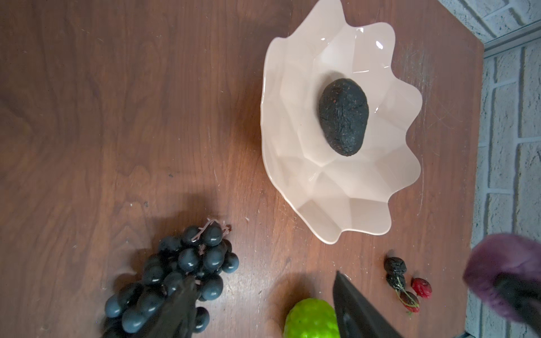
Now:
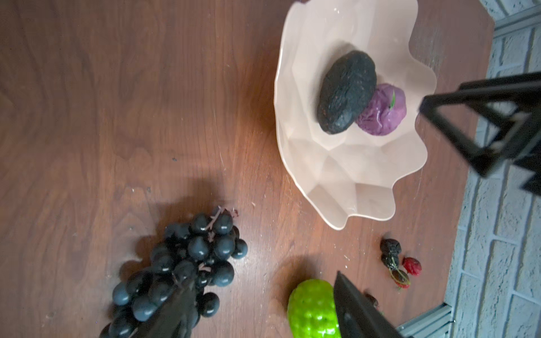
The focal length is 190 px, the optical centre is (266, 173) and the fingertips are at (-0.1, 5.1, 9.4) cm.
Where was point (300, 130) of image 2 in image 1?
[290, 148]
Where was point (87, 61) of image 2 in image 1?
[97, 92]
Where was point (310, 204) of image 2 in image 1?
[301, 219]
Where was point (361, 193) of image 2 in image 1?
[356, 207]
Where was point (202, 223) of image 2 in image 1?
[192, 235]
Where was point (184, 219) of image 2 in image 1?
[178, 233]
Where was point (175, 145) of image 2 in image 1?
[172, 163]
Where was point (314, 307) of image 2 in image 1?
[311, 327]
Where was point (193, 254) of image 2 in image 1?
[182, 265]
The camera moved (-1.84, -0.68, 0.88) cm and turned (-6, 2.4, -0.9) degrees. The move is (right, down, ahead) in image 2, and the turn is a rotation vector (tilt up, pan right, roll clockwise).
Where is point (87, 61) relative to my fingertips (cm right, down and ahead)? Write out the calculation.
Match in image 1: (97, 92)
Lens distortion: small
Corrected for the turn = (97, 92) rotated by (6, -2.4, 0.9) degrees = (74, 60)
Parallax in x = 74 - 87 = -13 px
Pixels from centre = 74 - 266 = -192 px
Depth = (focal length * move right - pixels from centre * move ahead) / parallax = (190 * (-1.84) - (-192) * 0.88) / (-13) = (-349.6 - (-168.96)) / (-13) = -180.64 / (-13) = 13.9 cm
Right of the camera: about -13.2 cm
Down from the camera: about -7.7 cm
Offset = (right, down, depth) - fingertips = (-13.2, -7.7, 13.9) - (-0.1, 5.1, 9.4) = (-13.1, -12.8, 4.5) cm
Between the fingers? no
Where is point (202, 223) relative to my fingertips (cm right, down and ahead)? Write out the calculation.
Match in image 1: (192, 235)
Lens distortion: small
Corrected for the turn = (192, 235) rotated by (6, -2.4, 0.9) degrees = (184, 213)
Parallax in x = 184 - 202 = -18 px
Pixels from centre = 184 - 266 = -82 px
Depth = (focal length * move right - pixels from centre * move ahead) / parallax = (190 * (-1.84) - (-82) * 0.88) / (-18) = (-349.6 - (-72.16)) / (-18) = -277.44 / (-18) = 15.4 cm
Right of the camera: about -5.2 cm
Down from the camera: about 3.7 cm
Offset = (right, down, depth) - fingertips = (-5.2, 3.7, 15.4) - (-0.1, 5.1, 9.4) = (-5.1, -1.4, 6.0) cm
Between the fingers? no
